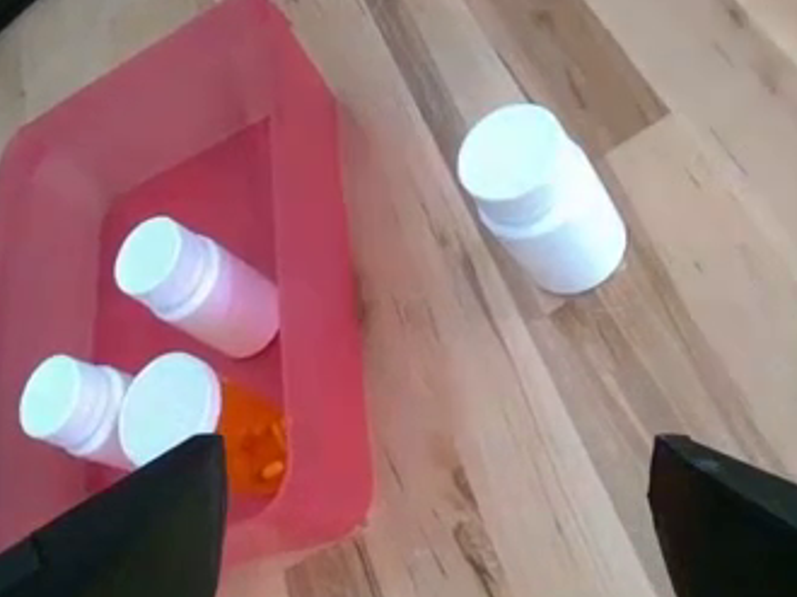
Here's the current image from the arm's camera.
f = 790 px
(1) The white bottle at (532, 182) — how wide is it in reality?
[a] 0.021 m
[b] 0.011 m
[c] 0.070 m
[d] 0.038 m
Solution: [d] 0.038 m
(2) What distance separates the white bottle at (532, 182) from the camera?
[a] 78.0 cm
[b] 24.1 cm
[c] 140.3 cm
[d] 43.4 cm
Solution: [b] 24.1 cm
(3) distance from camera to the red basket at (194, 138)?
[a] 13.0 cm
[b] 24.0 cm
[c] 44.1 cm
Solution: [c] 44.1 cm
